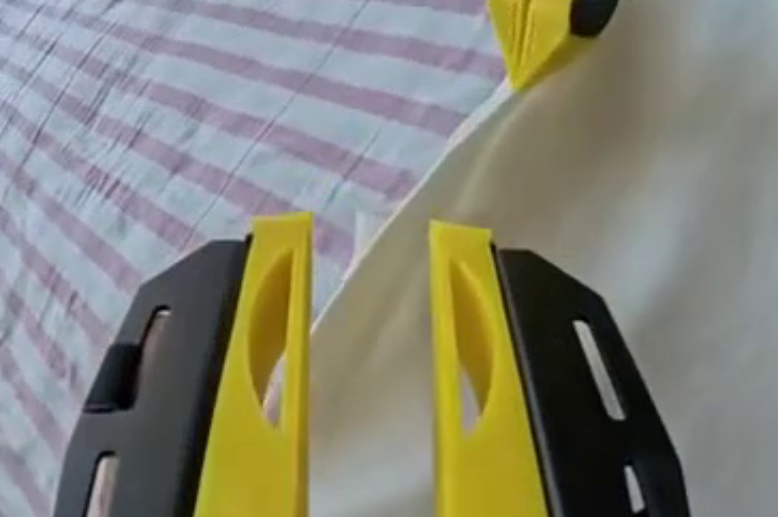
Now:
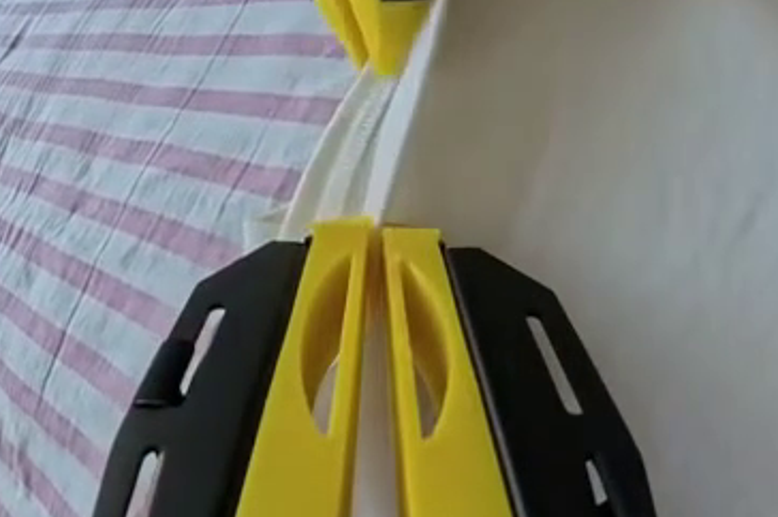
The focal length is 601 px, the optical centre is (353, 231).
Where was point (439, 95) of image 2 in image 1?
[557, 123]
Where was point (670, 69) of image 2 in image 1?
[767, 136]
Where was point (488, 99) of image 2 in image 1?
[601, 135]
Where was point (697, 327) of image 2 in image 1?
[758, 371]
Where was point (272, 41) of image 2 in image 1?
[393, 42]
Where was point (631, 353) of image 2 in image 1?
[699, 385]
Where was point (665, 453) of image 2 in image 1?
[715, 476]
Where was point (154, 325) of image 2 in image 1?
hidden
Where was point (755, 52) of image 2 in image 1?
out of view
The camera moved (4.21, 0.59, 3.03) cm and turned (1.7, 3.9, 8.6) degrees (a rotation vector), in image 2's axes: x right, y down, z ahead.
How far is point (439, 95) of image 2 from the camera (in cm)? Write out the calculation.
Match in image 1: (557, 123)
Lens distortion: too large to triangulate
Depth by eye ~ 33.5 cm
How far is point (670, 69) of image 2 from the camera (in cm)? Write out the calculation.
Match in image 1: (767, 136)
Lens distortion: too large to triangulate
Depth by eye ~ 28.5 cm
